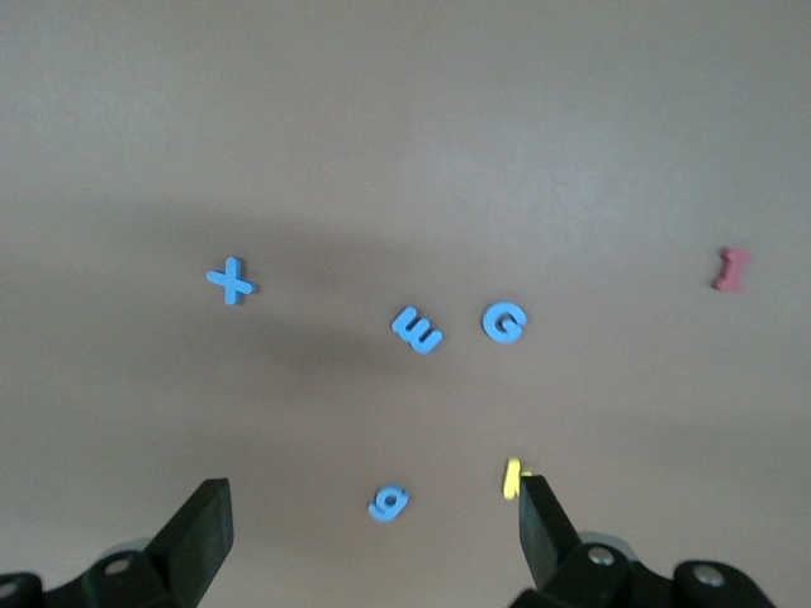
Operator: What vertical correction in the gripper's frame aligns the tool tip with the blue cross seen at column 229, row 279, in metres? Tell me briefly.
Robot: It's 0.055 metres up in the gripper's frame.
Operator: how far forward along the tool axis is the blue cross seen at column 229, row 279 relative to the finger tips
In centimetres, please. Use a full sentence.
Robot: Projected onto the approach axis, the distance from the fingertips to the blue cross seen at column 229, row 279 comes to 22.9 centimetres.
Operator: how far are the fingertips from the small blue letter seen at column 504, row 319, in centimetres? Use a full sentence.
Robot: The separation between the fingertips and the small blue letter seen at column 504, row 319 measures 23.4 centimetres.
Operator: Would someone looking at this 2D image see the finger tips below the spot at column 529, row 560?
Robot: No.
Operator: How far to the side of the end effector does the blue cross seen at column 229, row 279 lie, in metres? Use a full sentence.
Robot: The sideways correction needed to align the end effector with the blue cross seen at column 229, row 279 is 0.127 metres left.
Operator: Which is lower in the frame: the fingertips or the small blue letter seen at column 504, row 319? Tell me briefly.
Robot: The fingertips are lower in the frame.
